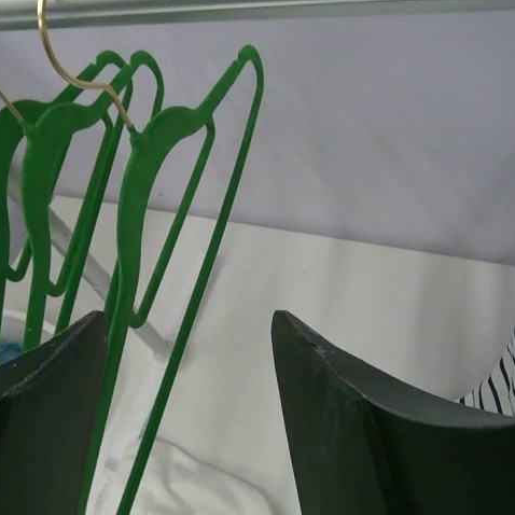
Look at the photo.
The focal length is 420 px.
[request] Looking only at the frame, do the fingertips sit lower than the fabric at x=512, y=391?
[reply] No.
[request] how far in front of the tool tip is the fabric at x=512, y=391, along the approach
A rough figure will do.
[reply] 90 mm.
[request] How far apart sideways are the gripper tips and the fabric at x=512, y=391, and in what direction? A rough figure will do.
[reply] Right: 324 mm.
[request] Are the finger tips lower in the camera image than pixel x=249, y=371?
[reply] No.
